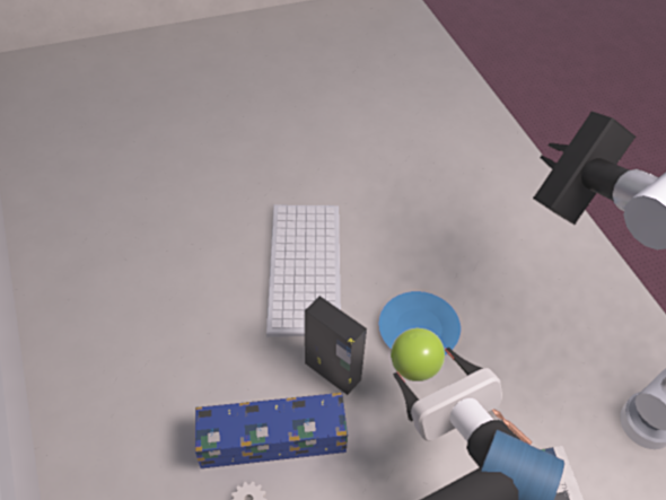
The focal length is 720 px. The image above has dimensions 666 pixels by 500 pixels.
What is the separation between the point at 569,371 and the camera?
123.1 centimetres

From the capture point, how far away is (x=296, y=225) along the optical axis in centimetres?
140.8

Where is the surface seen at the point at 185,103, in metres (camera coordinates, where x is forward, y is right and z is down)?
(1.644, -0.333, -0.332)

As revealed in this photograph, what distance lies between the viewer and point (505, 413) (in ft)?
3.871

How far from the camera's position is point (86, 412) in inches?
46.09

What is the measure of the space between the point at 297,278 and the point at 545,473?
0.631m

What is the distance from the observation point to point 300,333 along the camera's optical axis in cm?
125.6

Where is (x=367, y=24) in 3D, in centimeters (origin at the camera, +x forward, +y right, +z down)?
(185.9, 9.0, -58.7)

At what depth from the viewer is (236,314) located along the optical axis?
1292 mm

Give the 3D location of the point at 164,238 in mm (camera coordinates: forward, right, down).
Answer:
(1397, -323, -22)

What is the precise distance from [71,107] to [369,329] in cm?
86.1

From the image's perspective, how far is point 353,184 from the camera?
149.9 centimetres

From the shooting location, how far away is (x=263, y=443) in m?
1.073

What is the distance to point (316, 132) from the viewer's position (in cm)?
159.5

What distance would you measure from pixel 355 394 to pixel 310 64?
88.7 centimetres
